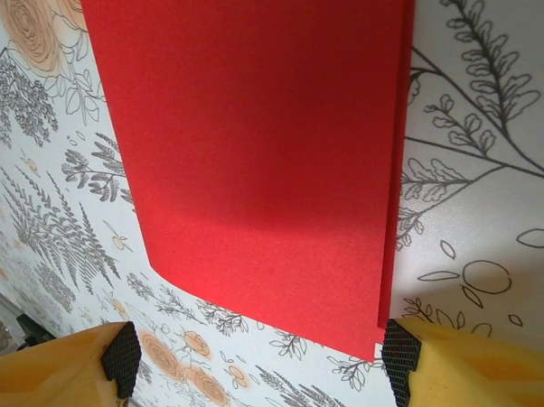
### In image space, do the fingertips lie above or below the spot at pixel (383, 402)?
above

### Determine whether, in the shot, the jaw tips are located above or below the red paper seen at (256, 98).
below

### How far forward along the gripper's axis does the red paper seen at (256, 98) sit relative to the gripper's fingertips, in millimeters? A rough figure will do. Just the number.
23

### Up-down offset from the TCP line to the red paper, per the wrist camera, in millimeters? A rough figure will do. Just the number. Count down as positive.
-57

